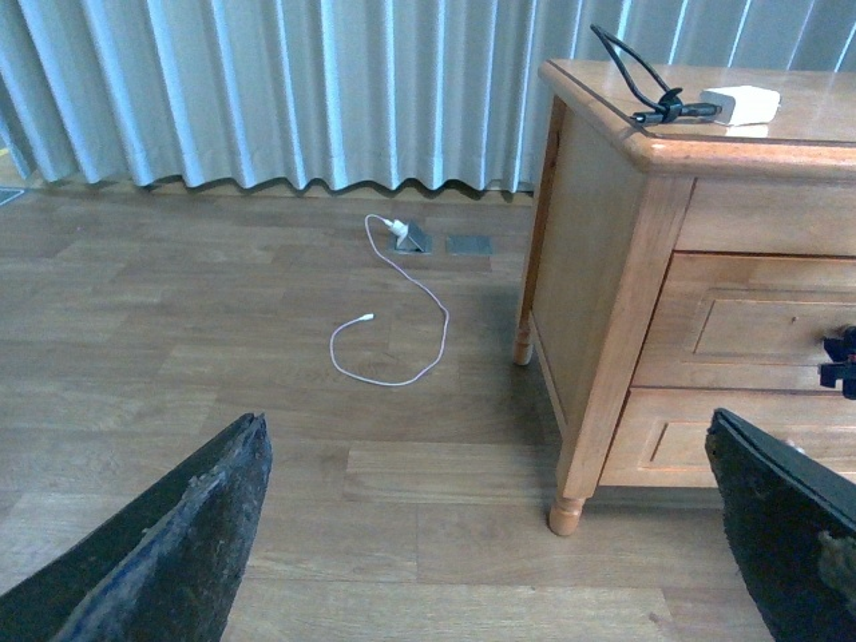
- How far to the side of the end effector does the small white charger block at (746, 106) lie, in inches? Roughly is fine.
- 9 inches to the right.
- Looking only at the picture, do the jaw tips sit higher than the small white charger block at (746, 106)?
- No.
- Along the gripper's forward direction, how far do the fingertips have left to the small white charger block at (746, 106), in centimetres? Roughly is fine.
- 36 centimetres.
